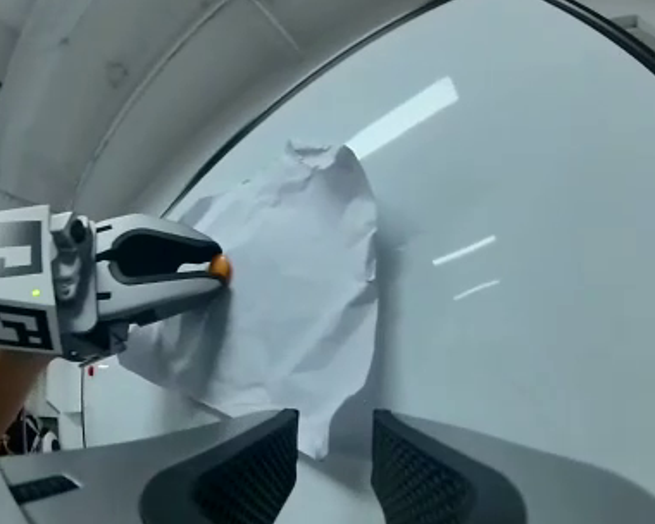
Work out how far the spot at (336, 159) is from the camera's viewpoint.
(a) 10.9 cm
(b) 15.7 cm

(b)

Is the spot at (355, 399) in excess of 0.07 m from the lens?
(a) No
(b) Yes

(b)

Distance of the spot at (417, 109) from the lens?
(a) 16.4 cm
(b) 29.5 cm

(a)

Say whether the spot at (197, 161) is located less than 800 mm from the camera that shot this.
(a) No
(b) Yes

(a)

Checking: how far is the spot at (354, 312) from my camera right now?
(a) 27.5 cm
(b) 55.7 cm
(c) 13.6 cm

(c)

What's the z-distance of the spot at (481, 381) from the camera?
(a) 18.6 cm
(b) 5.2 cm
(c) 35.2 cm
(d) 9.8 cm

(d)

